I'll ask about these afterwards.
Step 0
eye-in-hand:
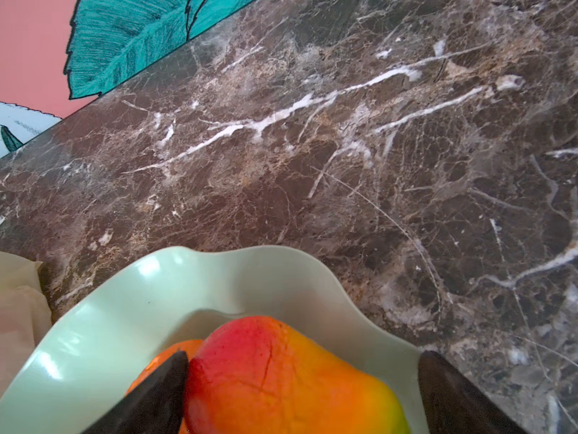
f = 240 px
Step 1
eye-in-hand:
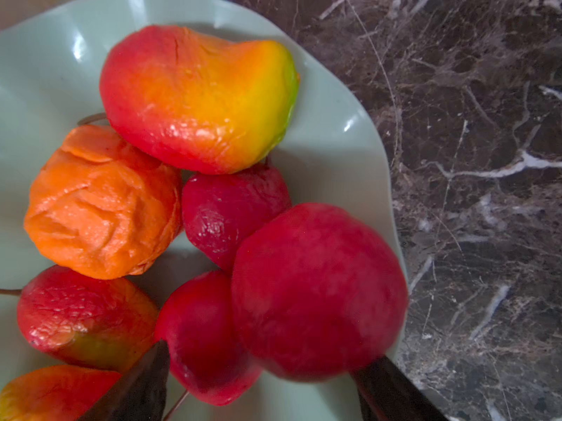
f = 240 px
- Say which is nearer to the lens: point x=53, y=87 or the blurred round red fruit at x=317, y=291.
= blurred round red fruit at x=317, y=291
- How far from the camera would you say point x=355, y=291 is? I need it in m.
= 0.074
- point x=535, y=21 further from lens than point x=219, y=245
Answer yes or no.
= Yes.
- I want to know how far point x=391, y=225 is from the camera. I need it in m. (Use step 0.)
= 0.163
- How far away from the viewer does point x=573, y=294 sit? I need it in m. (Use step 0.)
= 0.124
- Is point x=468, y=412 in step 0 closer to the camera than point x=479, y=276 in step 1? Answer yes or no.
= Yes.
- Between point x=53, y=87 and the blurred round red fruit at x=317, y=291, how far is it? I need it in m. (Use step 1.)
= 0.153
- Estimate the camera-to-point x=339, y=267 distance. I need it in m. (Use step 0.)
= 0.165
